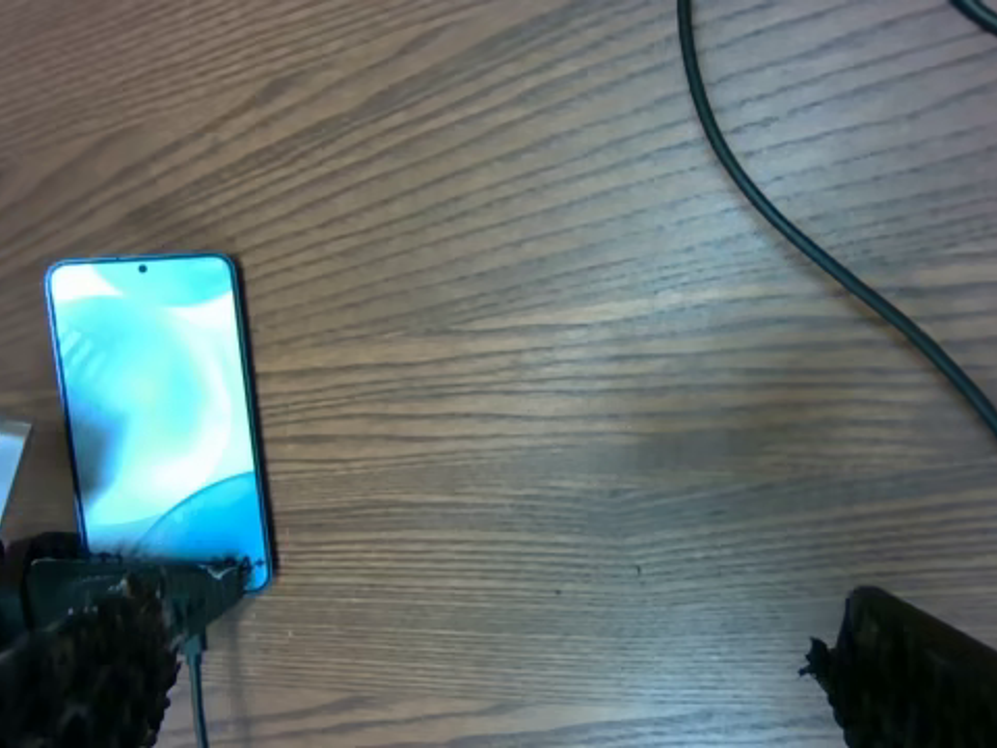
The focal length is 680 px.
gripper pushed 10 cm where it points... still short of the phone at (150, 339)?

yes

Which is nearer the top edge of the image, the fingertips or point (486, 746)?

the fingertips

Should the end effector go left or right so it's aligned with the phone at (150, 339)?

left

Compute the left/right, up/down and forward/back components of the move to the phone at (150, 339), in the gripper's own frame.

17.3 cm to the left, then 4.7 cm down, then 22.0 cm forward

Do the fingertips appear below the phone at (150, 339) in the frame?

yes

